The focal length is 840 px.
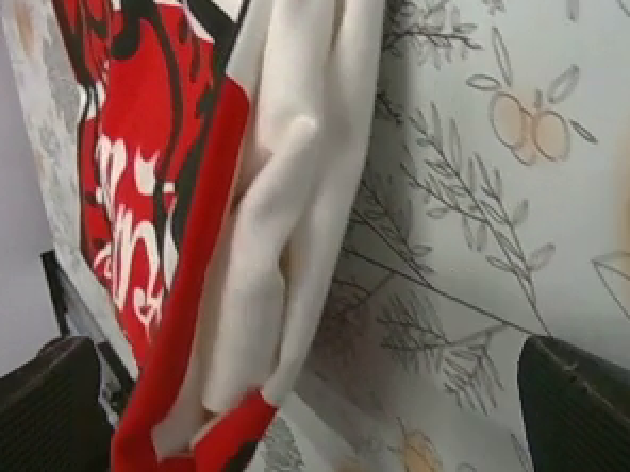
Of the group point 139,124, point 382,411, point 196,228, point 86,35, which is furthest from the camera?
point 86,35

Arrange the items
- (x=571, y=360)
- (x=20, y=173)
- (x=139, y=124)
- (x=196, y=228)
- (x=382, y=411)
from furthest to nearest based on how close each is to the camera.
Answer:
(x=20, y=173) > (x=139, y=124) > (x=382, y=411) > (x=196, y=228) > (x=571, y=360)

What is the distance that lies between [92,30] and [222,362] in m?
0.178

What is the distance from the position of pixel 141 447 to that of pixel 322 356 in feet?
0.266

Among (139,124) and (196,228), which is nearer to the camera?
(196,228)

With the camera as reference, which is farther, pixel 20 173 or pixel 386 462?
pixel 20 173

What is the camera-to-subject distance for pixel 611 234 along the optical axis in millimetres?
126

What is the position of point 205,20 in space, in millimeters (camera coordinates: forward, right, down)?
(178, -23, -46)

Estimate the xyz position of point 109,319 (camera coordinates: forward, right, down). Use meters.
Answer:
(0.607, -0.149, 0.061)

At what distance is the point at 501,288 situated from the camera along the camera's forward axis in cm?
15.5

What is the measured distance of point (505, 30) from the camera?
0.136 m

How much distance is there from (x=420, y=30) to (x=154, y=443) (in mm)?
100

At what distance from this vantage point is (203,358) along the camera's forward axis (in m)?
0.171

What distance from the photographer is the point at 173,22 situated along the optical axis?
0.665ft

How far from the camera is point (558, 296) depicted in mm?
141

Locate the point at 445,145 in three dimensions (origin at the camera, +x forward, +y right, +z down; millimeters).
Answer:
(160, 25, -17)

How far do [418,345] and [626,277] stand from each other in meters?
0.071

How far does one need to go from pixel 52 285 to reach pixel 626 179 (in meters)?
0.808

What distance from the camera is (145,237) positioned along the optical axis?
227 millimetres

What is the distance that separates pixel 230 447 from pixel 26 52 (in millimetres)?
526

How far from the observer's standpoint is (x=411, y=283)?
186mm

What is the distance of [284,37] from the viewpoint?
0.152 m
